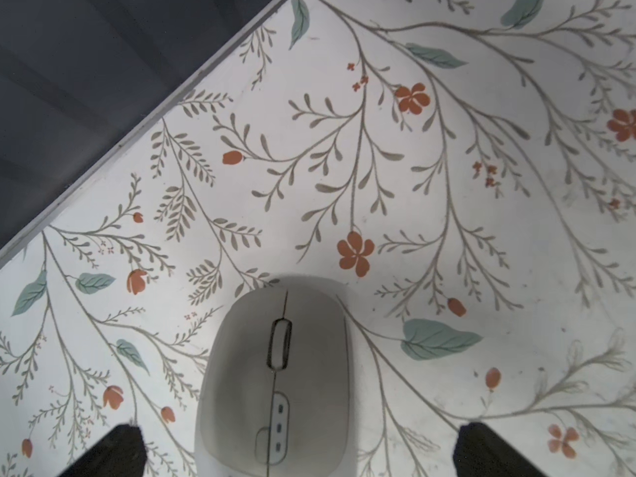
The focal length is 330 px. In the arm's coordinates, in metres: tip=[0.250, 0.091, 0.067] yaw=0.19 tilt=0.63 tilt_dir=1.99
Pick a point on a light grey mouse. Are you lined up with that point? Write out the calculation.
Light grey mouse: pixel (274, 397)
Spot straight below the gripper: (309, 405)
Gap right in the picture ≈ -0.014 m
Gap up in the picture ≈ 0.003 m
Picture right, in the arm's axes = (cos(yaw), sin(yaw)) = (cos(0.19), sin(0.19)) = (0.982, 0.189)
Picture up, in the arm's axes = (-sin(yaw), cos(yaw)) = (-0.189, 0.982)
Move = gap right × picture right + gap up × picture up = -0.014 × (0.982, 0.189) + 0.003 × (-0.189, 0.982) = (-0.014, 0.000) m
Target = tip + move = (0.250, 0.091) + (-0.014, 0.000) = (0.236, 0.091) m
Distance to move = √((-0.014)² + 0.000²) = 0.014 m
Lined up (within 0.02 m)? 0.014 < 0.02, so yes
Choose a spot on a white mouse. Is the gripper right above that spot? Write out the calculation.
White mouse: pixel (274, 451)
Spot straight below the gripper: (309, 405)
Gap right in the picture ≈ -0.013 m
Gap up in the picture ≈ -0.015 m
Picture right, in the arm's axes = (cos(yaw), sin(yaw)) = (cos(0.19), sin(0.19)) = (0.982, 0.189)
Picture up, in the arm's axes = (-sin(yaw), cos(yaw)) = (-0.189, 0.982)
Move = gap right × picture right + gap up × picture up = -0.013 × (0.982, 0.189) + (-0.015) × (-0.189, 0.982) = (-0.010, -0.017) m
Target = tip + move = (0.250, 0.091) + (-0.010, -0.017) = (0.240, 0.074) m
Distance to move = √((-0.010)² + (-0.017)²) = 0.01972 m
Lined up (within 0.02 m)? 0.01972 < 0.02, so yes
